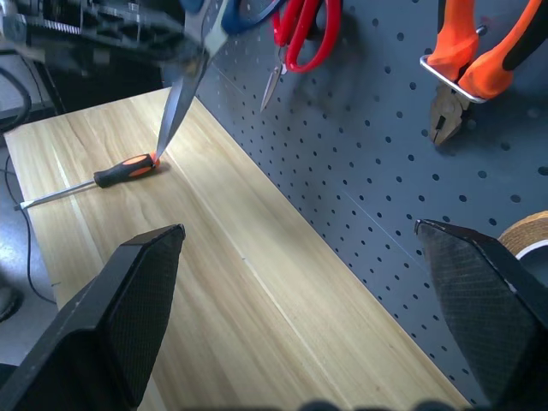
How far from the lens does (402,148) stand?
0.274 meters

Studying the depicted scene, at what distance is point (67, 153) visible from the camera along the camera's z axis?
49.3 cm

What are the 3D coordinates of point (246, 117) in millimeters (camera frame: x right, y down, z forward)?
(-33, -121, 474)

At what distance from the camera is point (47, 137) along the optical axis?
0.515 m

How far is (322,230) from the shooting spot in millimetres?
419

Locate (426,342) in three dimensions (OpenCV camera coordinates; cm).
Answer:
(16.2, 14.4, 34.5)

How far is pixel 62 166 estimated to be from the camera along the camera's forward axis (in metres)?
0.473

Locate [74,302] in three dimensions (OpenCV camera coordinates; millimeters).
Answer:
(-37, 19, 64)

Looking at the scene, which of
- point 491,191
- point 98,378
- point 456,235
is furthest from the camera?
point 491,191

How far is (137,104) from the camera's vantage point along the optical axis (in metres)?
0.587

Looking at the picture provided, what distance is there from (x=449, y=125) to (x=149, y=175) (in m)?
0.376

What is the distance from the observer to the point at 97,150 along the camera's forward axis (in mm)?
501

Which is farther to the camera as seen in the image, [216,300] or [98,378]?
[216,300]

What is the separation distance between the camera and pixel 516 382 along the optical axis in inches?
2.54

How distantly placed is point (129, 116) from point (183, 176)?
18.1 centimetres

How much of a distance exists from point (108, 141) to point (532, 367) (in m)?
0.558

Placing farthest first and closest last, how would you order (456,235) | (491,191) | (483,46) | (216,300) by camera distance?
(216,300) → (491,191) → (483,46) → (456,235)

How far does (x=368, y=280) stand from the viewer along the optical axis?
0.382m

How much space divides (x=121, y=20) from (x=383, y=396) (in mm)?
366

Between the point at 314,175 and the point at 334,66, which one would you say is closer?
the point at 334,66

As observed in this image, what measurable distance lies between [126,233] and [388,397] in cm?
32.9

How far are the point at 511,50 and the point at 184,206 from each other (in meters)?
0.361
